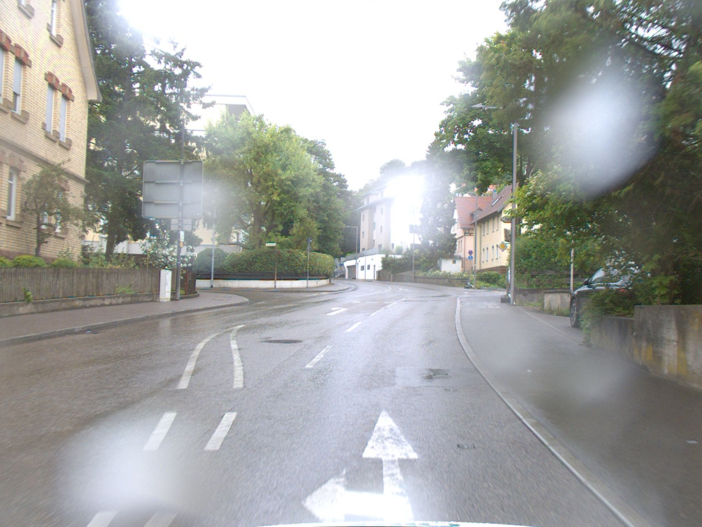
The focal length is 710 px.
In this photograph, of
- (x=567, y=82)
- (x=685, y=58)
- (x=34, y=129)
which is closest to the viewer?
(x=685, y=58)

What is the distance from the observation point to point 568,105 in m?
10.4

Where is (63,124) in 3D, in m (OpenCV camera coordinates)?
(-10.09, -4.67, 25.09)

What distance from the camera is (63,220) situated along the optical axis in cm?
2193

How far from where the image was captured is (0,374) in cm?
983

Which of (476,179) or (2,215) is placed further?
(476,179)

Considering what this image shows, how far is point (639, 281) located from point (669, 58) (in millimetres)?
6190

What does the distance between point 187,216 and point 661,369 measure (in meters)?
20.4

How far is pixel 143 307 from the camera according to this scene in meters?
22.7

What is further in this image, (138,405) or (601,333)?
(601,333)

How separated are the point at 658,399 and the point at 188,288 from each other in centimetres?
2667

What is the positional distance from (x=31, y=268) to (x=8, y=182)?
4.52 meters

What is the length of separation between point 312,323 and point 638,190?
10.5 meters

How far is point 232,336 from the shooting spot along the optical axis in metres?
15.5

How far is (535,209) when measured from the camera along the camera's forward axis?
13.2 m

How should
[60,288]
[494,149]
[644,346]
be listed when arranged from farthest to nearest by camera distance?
1. [494,149]
2. [60,288]
3. [644,346]

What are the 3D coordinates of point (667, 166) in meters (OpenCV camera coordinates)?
(4.23, -1.24, 9.37)

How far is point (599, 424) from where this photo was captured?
6.73m

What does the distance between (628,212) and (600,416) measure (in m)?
5.88

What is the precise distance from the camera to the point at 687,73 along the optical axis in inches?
284

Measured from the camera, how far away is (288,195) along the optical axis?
46492mm

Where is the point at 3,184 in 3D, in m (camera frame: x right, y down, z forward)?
(-10.21, -2.20, 21.05)

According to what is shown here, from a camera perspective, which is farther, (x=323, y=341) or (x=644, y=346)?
(x=323, y=341)
